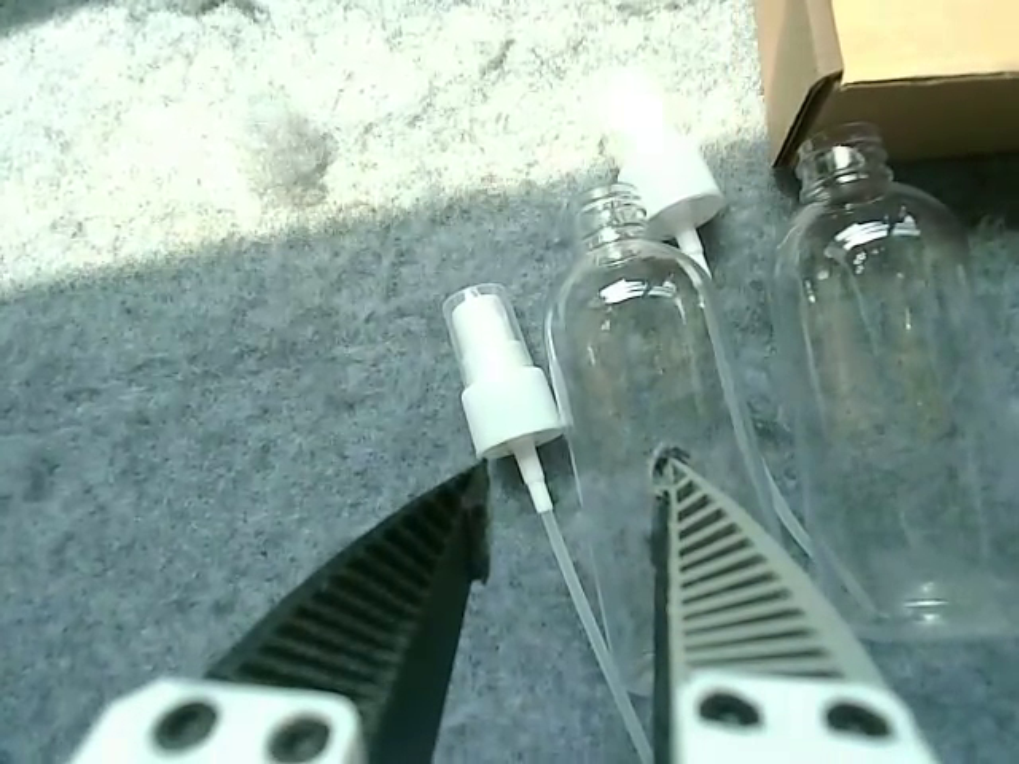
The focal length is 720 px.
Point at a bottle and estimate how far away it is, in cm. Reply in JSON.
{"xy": [607, 306], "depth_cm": 15.9}
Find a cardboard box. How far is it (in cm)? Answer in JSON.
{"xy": [925, 70], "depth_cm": 14.6}
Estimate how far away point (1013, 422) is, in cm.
17.2
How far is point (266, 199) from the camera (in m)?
0.208
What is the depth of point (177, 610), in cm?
19.2
